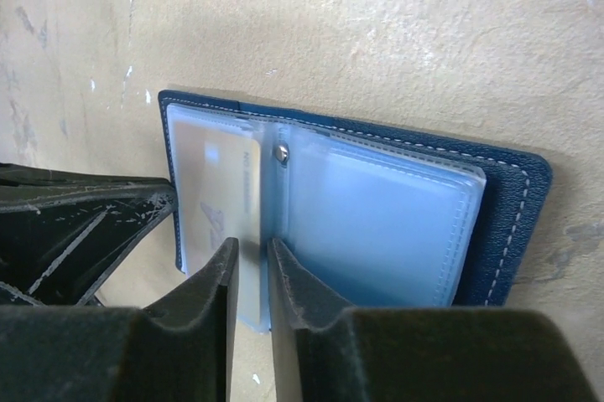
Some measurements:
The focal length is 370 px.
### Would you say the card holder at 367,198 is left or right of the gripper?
right

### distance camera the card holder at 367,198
approximately 11.0 cm

